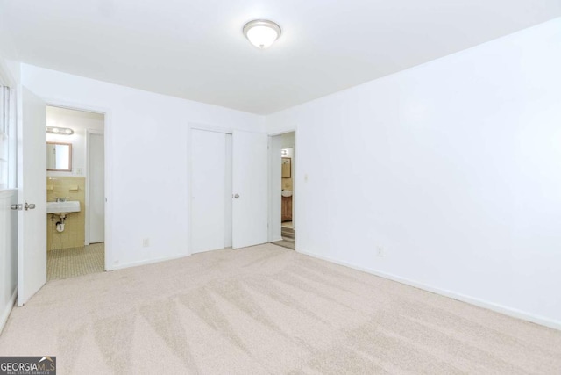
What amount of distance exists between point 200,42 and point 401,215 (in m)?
2.66

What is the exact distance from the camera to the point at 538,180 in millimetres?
2037

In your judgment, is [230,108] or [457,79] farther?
[230,108]

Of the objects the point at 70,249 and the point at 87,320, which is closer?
the point at 87,320

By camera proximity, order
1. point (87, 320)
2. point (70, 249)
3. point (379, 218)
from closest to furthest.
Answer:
point (87, 320) → point (379, 218) → point (70, 249)

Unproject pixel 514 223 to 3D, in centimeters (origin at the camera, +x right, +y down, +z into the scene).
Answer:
(196, 30, 215)

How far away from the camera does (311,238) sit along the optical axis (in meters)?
3.88

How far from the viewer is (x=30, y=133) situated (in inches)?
96.4

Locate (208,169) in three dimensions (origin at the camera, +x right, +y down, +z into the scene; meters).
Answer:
(-1.17, -0.30, 4.13)

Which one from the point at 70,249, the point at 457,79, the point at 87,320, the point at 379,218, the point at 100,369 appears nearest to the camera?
the point at 100,369

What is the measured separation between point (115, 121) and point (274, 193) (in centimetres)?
274

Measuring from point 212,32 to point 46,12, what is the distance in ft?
3.84

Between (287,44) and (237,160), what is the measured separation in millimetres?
2310

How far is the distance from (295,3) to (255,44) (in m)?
0.45

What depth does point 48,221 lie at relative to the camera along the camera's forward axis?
4.18m

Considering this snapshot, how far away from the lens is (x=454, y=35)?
214 centimetres

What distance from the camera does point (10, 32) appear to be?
2.09 metres

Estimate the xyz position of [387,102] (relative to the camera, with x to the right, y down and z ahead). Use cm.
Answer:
(124, -98, 296)

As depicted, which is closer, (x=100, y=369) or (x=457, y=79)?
(x=100, y=369)

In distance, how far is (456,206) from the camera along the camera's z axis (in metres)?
2.46

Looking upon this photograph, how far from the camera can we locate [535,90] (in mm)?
2047

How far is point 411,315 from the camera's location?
7.04 feet

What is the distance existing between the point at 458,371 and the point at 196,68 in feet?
10.8
